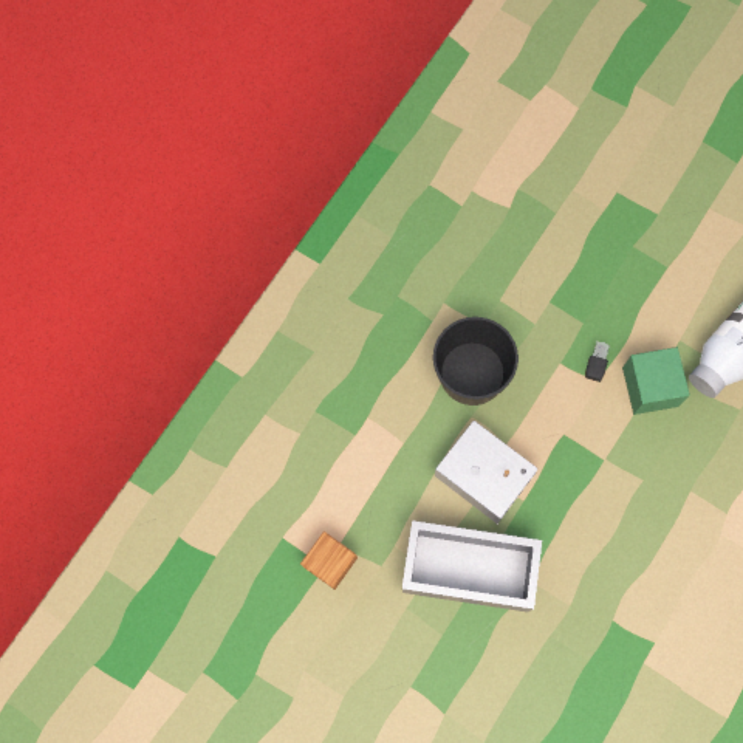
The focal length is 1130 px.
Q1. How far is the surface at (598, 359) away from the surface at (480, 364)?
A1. About 11 cm

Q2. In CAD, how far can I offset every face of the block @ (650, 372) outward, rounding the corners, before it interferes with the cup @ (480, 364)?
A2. About 10 cm

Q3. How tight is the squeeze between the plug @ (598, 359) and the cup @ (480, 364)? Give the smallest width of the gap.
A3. About 7 cm

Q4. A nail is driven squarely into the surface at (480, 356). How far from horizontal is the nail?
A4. About 90°

